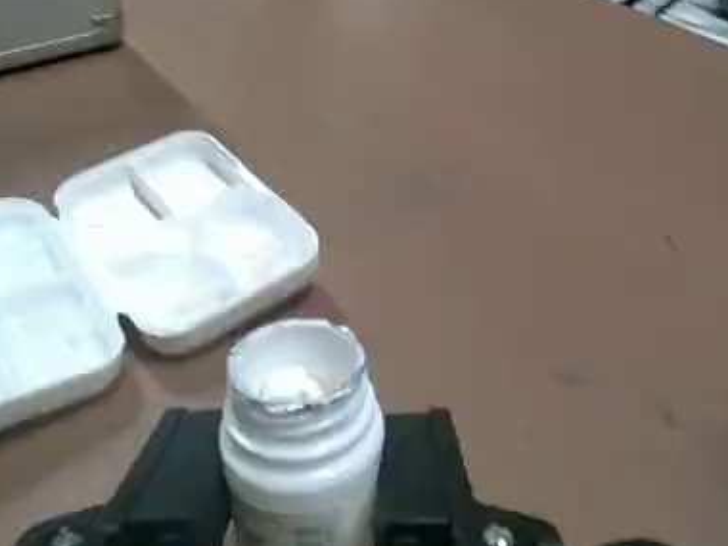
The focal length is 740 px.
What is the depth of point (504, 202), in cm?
34.8
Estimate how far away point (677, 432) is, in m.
0.244
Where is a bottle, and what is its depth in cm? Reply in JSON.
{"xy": [294, 485], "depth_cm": 11.6}
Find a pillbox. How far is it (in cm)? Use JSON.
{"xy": [52, 292], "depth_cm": 26.9}
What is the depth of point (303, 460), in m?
0.116
